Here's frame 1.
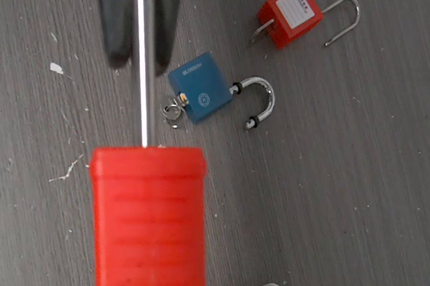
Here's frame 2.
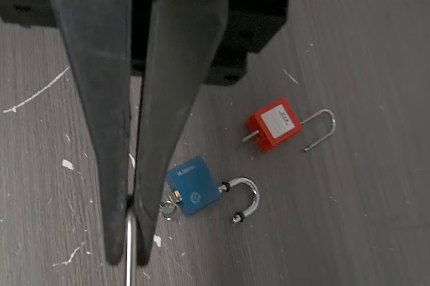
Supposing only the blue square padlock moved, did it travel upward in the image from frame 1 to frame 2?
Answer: No
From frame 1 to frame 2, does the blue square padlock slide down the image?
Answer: Yes
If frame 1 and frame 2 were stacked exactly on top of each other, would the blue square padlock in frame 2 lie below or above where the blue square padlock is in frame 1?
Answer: Below
